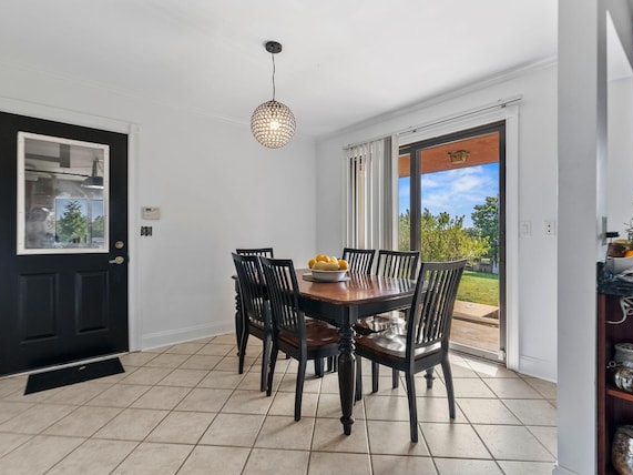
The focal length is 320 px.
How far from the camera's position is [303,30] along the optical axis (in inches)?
82.9

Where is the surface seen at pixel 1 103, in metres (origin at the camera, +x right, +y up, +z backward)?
(-2.48, 1.05, -2.47)

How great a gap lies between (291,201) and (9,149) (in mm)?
2802

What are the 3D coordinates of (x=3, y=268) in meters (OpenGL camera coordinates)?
(-2.48, -0.24, -2.49)

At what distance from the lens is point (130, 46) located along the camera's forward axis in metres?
2.28

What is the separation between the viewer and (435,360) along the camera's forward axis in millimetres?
1887

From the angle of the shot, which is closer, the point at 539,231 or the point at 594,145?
the point at 594,145

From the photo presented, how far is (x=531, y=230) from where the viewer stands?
2.59m

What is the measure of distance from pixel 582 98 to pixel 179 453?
252cm

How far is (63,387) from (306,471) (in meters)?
2.01

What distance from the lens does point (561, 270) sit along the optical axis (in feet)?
4.64

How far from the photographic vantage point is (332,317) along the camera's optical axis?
6.13 feet

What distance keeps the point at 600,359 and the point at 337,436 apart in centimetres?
130

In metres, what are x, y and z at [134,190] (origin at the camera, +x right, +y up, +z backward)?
(-1.78, 0.46, -3.10)

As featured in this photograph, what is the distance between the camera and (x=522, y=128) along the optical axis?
2617 mm

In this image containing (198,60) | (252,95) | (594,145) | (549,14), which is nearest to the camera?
(594,145)

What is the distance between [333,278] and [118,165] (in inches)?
91.9

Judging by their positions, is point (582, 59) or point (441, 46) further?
point (441, 46)

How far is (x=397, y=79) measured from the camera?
2797 millimetres

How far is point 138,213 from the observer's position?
312 centimetres

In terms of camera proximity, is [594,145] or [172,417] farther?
[172,417]

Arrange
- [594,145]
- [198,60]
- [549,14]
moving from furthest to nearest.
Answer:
[198,60], [549,14], [594,145]

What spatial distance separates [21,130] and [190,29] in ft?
5.65
